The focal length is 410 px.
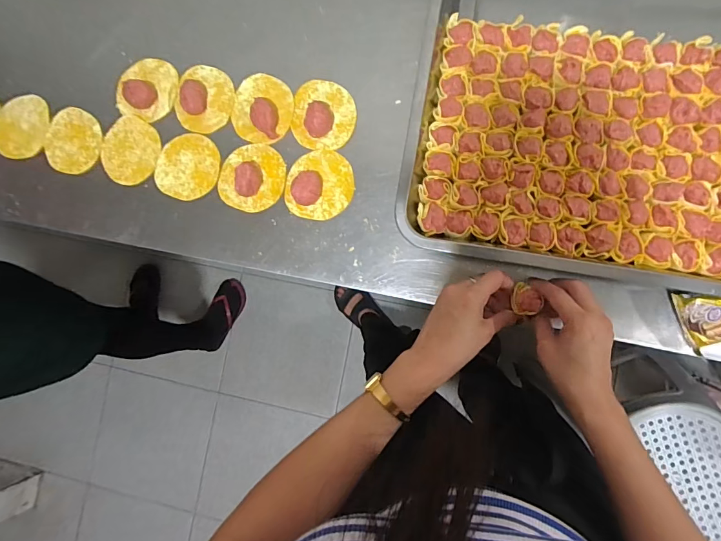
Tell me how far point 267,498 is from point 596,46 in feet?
1.75

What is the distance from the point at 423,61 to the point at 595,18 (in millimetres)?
401

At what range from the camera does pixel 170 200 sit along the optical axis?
552 mm

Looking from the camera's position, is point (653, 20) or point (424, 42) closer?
point (424, 42)

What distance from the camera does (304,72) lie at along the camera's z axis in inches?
20.46

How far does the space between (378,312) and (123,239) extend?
2.500 feet

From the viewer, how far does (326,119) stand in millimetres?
495

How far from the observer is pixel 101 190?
0.57m

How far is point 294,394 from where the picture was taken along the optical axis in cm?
138.7

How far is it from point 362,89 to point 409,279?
0.24 metres

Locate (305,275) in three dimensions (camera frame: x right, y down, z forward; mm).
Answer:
(-64, 7, 510)

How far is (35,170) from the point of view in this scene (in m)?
0.60

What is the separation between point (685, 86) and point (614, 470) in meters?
0.38

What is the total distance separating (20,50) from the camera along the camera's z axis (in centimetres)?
62.1

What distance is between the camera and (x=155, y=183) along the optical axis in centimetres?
55.6

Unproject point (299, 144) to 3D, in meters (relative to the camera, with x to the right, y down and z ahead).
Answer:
(-0.071, -0.153, 0.511)

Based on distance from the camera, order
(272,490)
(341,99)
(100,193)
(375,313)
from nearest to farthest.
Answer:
(272,490) < (341,99) < (100,193) < (375,313)

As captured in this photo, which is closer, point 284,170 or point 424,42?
point 424,42

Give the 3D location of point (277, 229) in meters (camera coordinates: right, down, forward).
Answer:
(-0.097, -0.050, 0.516)

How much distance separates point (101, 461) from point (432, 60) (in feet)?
5.58

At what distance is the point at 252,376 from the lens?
55.85 inches

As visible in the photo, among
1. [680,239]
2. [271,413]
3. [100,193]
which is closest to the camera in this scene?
[680,239]

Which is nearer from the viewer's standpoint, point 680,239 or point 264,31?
point 680,239
